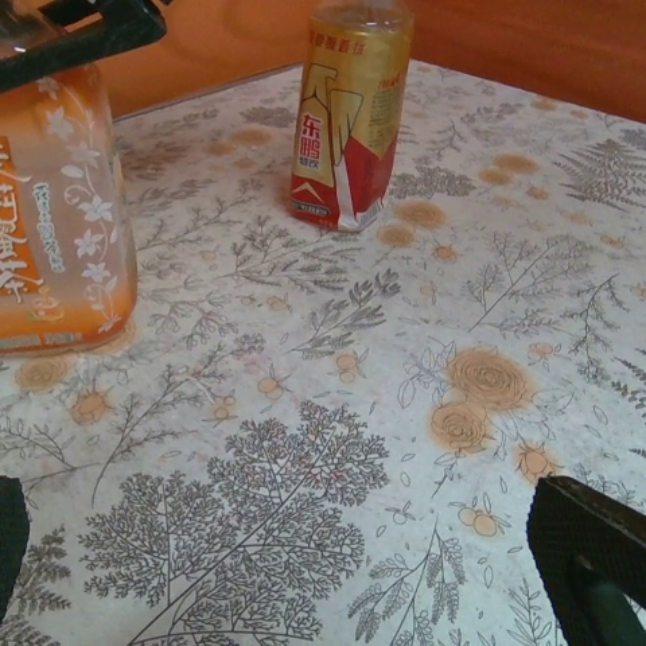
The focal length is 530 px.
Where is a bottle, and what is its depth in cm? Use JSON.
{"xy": [354, 70], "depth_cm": 31.2}
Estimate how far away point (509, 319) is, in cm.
32.5
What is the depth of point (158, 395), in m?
0.275
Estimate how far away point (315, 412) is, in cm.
26.8
